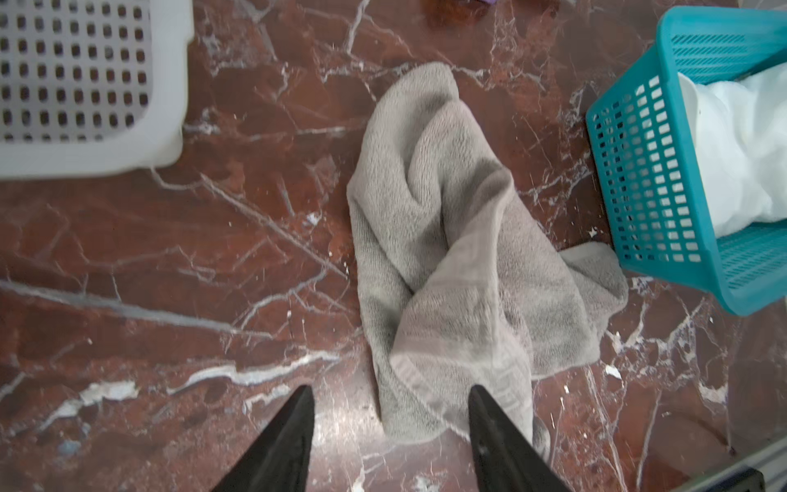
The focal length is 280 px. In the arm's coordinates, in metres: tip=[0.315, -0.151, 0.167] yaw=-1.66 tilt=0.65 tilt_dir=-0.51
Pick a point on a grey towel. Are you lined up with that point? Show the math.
Grey towel: at (487, 310)
Going straight down, the gripper lands at: (336, 328)
Offset right in the image ≈ 0.090 m
Offset up in the image ≈ 0.020 m
Image right, in the arm's axes = (cos(yaw), sin(yaw)) = (cos(-1.66), sin(-1.66)) = (-0.089, -0.996)
Image up, in the arm's axes = (-sin(yaw), cos(yaw)) = (0.996, -0.089)
Move = offset right × image right + offset up × image up = 0.090 × (-0.089, -0.996) + 0.020 × (0.996, -0.089) = (0.012, -0.091) m
Goal = tip + move = (0.315, -0.151) + (0.012, -0.091) = (0.327, -0.242) m
Distance to move = √(0.012² + (-0.091)²) = 0.092 m
Lined up (within 0.02 m)? 0.092 ≥ 0.02, so no
